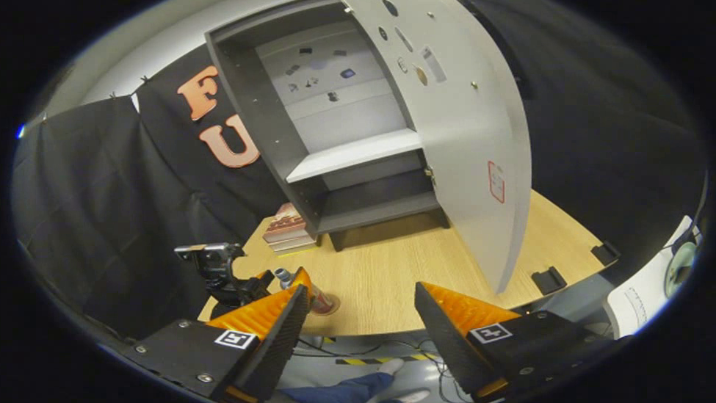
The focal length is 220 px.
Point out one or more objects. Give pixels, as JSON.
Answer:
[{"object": "door", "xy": [471, 120]}]

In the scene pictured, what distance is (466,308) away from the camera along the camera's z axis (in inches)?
3.81

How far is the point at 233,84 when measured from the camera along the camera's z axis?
0.432 metres

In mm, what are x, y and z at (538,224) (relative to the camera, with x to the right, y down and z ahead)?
(545, 71, 483)

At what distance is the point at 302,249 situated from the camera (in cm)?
75.8

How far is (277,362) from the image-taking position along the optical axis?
69mm

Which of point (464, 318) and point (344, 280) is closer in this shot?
point (464, 318)

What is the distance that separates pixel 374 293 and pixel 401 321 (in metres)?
0.119

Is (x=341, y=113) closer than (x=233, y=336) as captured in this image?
No

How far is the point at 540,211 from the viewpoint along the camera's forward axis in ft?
1.700

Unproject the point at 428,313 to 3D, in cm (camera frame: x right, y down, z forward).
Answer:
(4.4, 7.9, 11.6)

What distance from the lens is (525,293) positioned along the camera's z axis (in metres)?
0.336

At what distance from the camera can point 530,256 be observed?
41.6 centimetres

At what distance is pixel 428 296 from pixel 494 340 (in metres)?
0.068

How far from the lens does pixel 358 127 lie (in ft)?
2.778

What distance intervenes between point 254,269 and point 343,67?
94.8 centimetres

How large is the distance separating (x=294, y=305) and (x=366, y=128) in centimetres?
84.5
